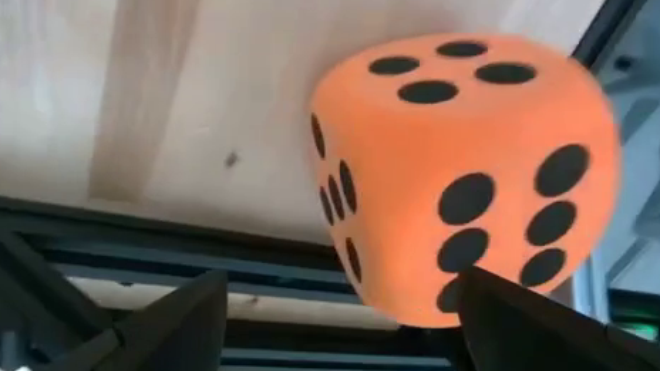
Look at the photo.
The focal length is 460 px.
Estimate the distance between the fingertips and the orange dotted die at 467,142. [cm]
4.9 cm.

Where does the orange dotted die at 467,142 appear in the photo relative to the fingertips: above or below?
Above.

